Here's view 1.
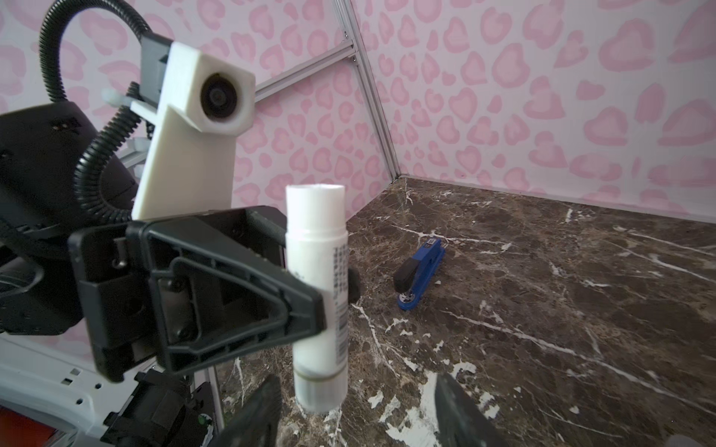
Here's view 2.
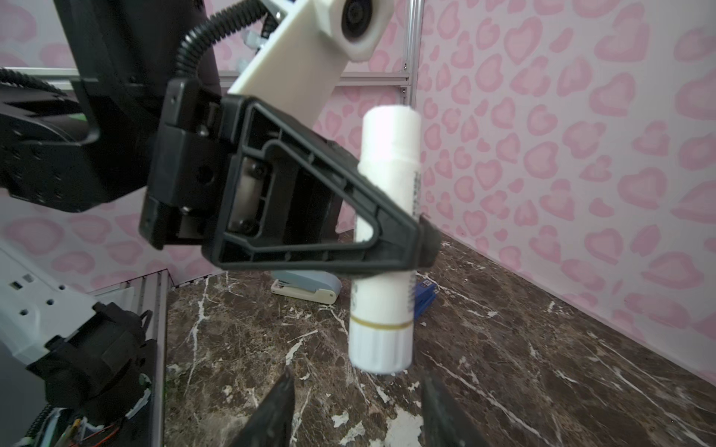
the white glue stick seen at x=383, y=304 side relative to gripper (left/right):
right
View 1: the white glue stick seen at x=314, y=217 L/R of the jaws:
left
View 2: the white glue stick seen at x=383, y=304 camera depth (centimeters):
9.0
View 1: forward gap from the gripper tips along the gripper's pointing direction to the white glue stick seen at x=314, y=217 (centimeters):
2.2
